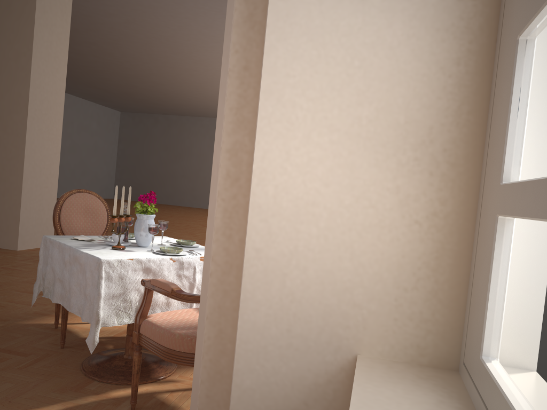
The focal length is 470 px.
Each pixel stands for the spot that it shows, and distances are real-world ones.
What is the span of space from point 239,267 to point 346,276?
29cm

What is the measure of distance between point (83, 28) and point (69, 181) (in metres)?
10.2

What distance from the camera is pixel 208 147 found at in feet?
68.2

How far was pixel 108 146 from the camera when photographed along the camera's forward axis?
829 inches

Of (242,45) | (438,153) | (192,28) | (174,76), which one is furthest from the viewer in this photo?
(174,76)

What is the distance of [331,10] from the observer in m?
0.74

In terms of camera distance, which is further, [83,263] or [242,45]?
[83,263]

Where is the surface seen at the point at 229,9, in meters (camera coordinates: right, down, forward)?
(-0.09, -0.42, 0.99)

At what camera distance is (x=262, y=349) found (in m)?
0.78

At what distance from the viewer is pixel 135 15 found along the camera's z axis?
8.66m

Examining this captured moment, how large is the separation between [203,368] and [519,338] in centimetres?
68

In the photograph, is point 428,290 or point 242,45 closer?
point 428,290

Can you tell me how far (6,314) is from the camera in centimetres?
333

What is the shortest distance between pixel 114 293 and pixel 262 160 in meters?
1.57

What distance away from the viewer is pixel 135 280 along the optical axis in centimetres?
217

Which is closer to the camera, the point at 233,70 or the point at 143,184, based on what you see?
the point at 233,70

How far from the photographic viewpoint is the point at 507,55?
2.02 feet

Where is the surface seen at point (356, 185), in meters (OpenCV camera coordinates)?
(0.13, -0.04, 0.74)

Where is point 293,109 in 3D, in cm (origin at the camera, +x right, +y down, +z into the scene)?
(3, -16, 76)

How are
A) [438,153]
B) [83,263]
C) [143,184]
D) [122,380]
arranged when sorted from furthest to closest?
[143,184]
[122,380]
[83,263]
[438,153]

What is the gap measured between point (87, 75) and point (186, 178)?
7407 millimetres

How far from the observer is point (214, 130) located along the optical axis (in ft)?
68.0

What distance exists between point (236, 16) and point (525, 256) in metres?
0.73
